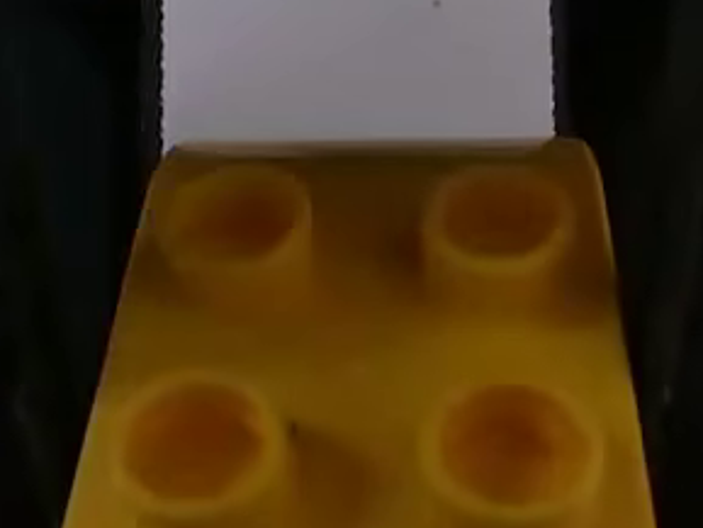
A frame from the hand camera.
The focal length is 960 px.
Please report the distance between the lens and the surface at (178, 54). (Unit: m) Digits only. 0.171
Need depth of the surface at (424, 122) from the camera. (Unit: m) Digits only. 0.155
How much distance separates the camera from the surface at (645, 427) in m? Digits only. 0.064
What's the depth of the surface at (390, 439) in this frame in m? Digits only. 0.059
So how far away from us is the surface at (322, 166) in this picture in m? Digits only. 0.072
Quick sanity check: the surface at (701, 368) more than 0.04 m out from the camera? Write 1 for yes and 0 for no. 1
